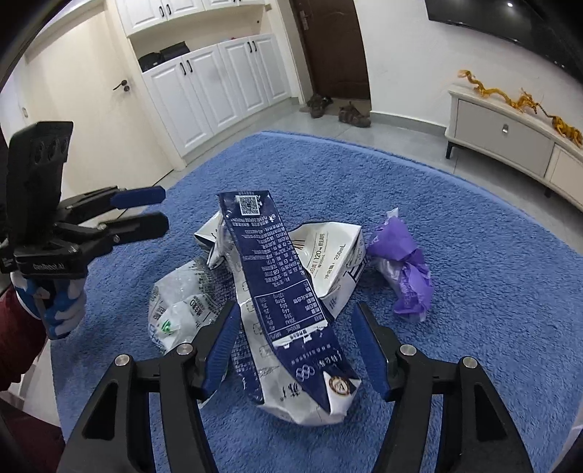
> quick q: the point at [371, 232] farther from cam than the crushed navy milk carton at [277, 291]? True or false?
True.
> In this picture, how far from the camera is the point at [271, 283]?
10.4 cm.
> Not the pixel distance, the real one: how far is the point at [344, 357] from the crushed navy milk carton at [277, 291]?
4.6 cm.
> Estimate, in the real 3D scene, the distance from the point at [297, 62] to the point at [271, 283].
261.6 cm.
